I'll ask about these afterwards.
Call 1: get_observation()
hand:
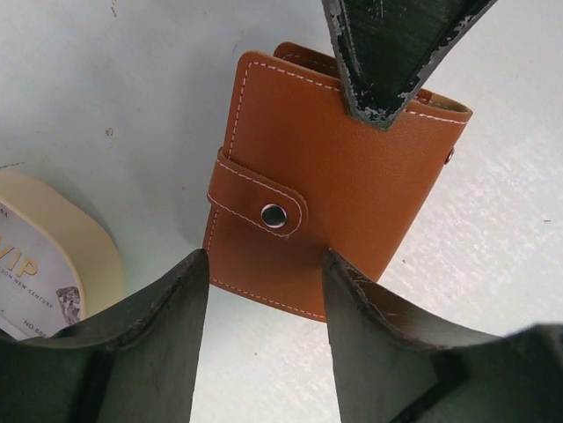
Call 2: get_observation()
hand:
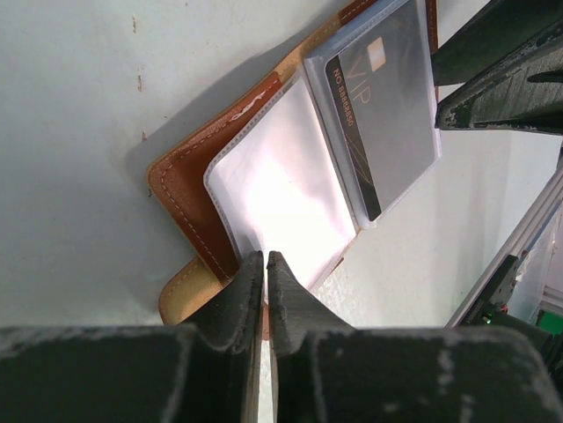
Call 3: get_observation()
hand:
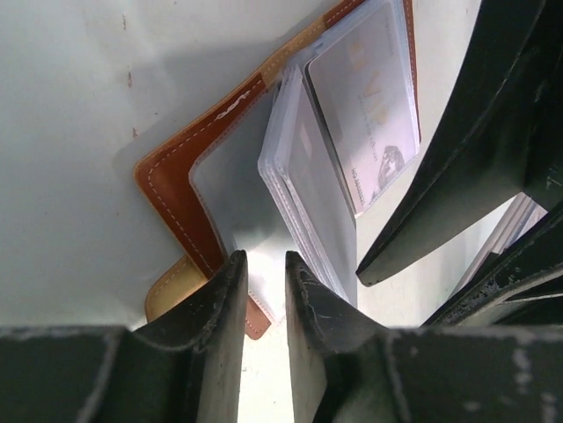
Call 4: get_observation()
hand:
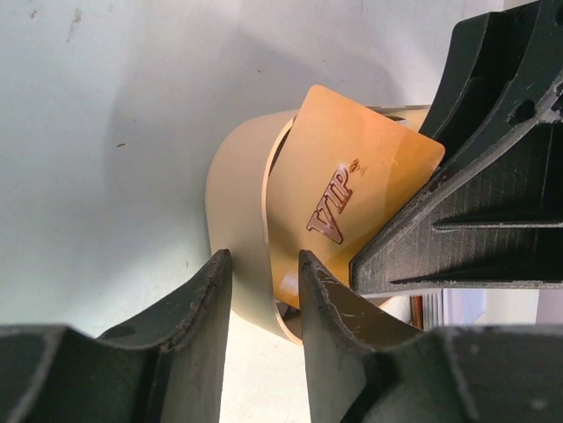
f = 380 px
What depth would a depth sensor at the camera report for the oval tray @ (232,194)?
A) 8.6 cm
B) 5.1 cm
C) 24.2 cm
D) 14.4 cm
D
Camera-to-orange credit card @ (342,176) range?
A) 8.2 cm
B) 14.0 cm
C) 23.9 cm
B
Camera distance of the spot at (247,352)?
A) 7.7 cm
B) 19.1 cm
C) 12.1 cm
B
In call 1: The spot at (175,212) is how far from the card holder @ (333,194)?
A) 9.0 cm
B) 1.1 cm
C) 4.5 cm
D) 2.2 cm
A
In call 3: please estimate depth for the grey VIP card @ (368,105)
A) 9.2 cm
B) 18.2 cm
B
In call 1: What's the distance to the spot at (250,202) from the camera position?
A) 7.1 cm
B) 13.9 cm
B
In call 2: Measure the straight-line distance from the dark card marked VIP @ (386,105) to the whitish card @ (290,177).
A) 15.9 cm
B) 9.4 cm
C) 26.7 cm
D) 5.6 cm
D
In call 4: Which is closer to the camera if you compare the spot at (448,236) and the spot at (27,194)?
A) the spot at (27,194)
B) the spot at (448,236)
A
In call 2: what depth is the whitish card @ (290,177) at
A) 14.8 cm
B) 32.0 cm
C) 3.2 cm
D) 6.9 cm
A
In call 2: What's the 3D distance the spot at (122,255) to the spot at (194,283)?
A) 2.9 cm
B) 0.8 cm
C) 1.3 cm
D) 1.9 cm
A
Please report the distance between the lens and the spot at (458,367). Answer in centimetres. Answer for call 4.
3.2 cm
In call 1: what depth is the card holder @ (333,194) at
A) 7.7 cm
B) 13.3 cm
B
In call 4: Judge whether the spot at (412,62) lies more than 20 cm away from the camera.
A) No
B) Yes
B
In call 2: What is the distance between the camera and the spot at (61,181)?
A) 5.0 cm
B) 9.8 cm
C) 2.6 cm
B
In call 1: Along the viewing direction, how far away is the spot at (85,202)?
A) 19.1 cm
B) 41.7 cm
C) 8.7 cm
A
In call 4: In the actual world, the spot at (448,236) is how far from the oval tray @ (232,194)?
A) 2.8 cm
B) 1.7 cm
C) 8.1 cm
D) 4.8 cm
C
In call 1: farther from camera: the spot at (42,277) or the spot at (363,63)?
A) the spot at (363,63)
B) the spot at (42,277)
B
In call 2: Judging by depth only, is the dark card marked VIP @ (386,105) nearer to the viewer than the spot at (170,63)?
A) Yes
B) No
B
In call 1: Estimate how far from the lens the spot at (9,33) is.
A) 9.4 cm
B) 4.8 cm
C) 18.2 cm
C
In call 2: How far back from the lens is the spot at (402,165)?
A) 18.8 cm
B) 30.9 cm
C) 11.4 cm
A
